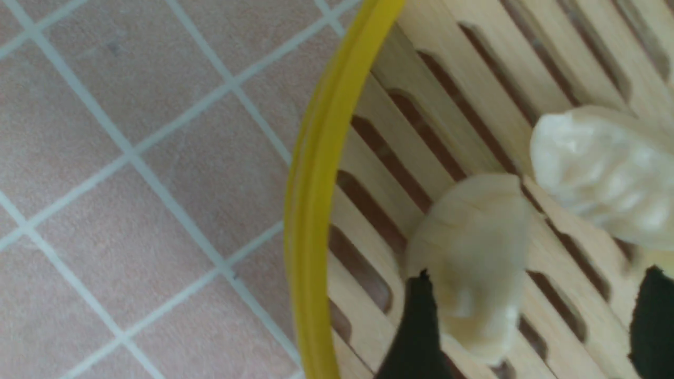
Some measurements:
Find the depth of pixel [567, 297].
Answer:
0.15 m.
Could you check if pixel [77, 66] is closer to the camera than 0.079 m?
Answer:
No.
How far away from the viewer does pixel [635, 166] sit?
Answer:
0.14 m.
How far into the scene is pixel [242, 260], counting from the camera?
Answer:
0.16 m.
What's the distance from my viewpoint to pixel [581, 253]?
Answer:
0.16 m.
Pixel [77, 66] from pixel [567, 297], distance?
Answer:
0.17 m.
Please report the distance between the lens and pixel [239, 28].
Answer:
0.16 m.
